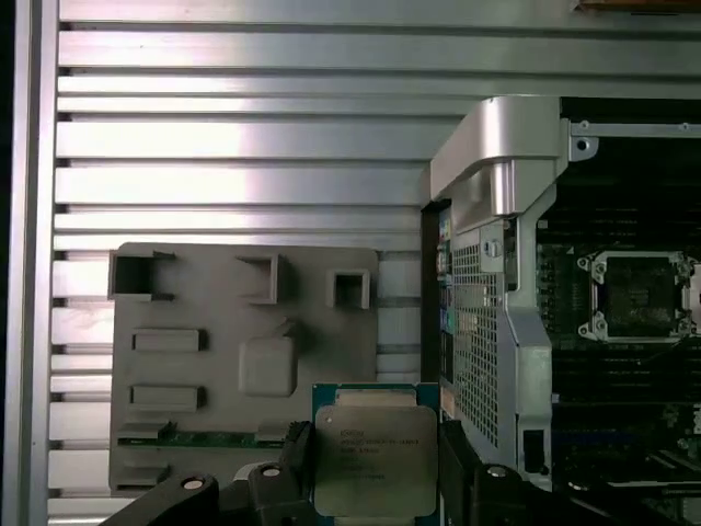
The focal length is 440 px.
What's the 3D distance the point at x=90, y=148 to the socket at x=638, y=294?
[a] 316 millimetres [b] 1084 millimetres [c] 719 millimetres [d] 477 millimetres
d
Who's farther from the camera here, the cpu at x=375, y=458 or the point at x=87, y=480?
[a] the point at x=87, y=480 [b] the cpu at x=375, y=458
a
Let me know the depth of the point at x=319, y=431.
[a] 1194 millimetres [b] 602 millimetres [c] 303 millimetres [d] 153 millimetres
d
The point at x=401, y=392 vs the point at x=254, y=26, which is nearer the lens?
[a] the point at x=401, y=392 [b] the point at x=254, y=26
a
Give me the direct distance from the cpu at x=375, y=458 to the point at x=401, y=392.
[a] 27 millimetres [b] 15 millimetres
a
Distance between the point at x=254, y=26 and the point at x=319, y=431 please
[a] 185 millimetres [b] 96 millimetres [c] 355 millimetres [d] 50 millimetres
c
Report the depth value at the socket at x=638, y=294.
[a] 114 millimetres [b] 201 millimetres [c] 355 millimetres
c
